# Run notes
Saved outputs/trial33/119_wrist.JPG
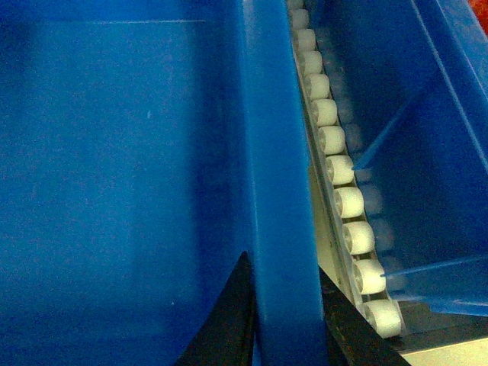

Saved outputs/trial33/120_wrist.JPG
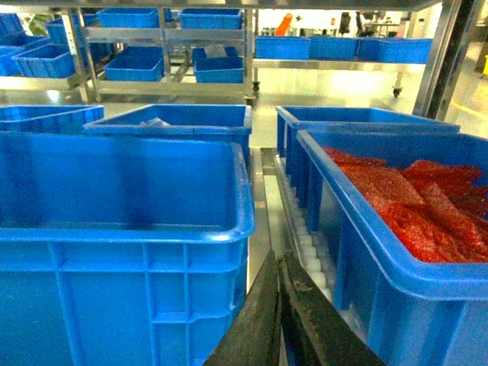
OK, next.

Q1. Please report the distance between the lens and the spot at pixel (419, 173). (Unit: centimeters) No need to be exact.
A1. 57 centimeters.

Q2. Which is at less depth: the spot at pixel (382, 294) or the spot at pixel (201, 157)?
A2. The spot at pixel (382, 294).

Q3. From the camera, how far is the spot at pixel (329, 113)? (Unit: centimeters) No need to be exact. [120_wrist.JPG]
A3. 112 centimeters.

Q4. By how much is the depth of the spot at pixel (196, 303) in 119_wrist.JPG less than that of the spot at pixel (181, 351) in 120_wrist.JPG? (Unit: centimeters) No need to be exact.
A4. 4 centimeters.

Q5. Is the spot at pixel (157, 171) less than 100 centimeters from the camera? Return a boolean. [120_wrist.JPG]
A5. True

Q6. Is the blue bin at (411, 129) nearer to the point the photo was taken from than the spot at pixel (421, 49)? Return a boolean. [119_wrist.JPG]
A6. False

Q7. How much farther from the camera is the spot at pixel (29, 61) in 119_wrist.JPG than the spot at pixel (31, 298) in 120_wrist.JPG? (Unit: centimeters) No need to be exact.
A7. 4 centimeters.

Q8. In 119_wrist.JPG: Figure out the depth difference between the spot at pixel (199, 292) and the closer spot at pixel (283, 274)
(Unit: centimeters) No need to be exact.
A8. 15 centimeters.

